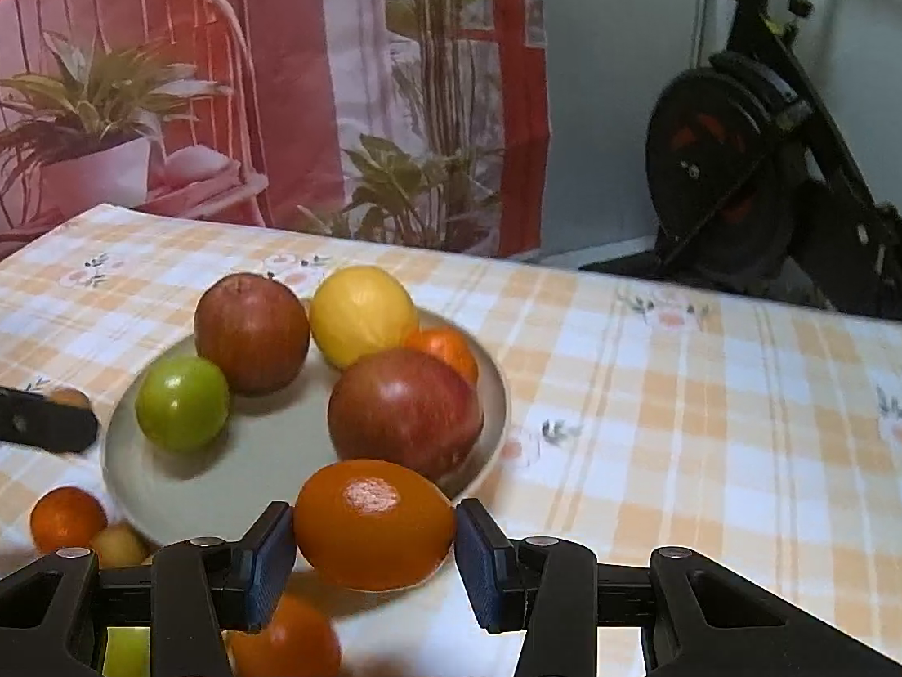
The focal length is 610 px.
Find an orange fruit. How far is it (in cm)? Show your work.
Position in the image: (372, 524)
Opposite edges: (374, 460), (374, 590)
Apparent size = 590 - 460 = 130 px
Actual size: about 3.0 cm
Depth = focal length * actual size / apparent size = 610 * 3.0 / 130 = 14.1 cm
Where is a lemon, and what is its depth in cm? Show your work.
Position in the image: (359, 314)
Opposite edges: (311, 331), (407, 292)
Apparent size = sqrt((407 - 311)^2 + (331 - 292)^2) = 104 px
Actual size: about 5.4 cm
Depth = focal length * actual size / apparent size = 610 * 5.4 / 104 = 31.7 cm
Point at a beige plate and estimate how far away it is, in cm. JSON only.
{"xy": [273, 443], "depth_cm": 29.6}
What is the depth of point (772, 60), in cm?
86.1
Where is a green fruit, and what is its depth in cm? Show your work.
Position in the image: (182, 403)
Opposite edges: (167, 450), (198, 357)
Apparent size = sqrt((198 - 167)^2 + (450 - 357)^2) = 98 px
Actual size: about 4.7 cm
Depth = focal length * actual size / apparent size = 610 * 4.7 / 98 = 29.3 cm
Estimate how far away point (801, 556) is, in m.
0.206
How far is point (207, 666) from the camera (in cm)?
6.3
